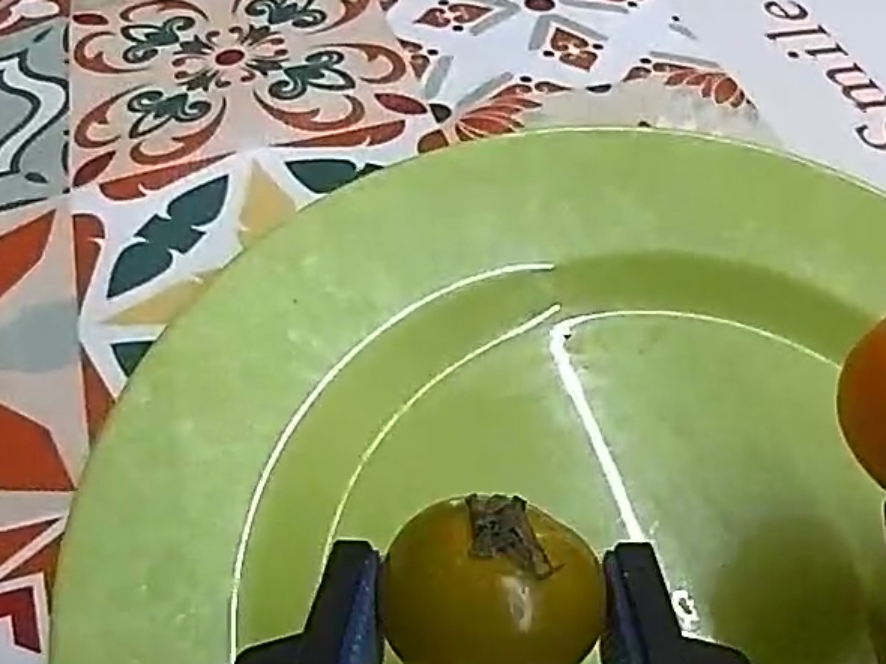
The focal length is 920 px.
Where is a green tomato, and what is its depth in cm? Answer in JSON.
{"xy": [488, 598], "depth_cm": 10.6}
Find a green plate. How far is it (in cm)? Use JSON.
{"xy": [614, 326], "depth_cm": 19.6}
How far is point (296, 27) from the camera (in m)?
0.27
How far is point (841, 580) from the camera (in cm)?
16.5
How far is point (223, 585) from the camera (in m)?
0.15
